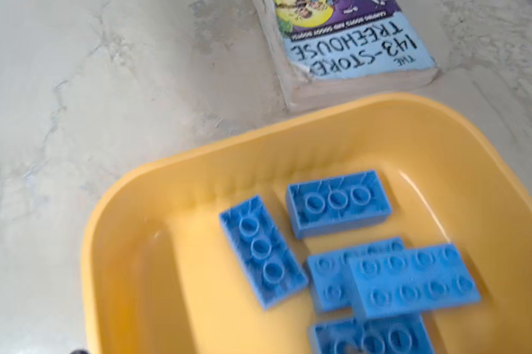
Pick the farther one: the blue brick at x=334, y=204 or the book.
The book

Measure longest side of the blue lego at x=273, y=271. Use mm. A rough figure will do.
64 millimeters

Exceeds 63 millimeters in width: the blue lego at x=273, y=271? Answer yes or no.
No

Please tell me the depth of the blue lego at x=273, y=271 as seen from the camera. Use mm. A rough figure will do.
230 millimeters

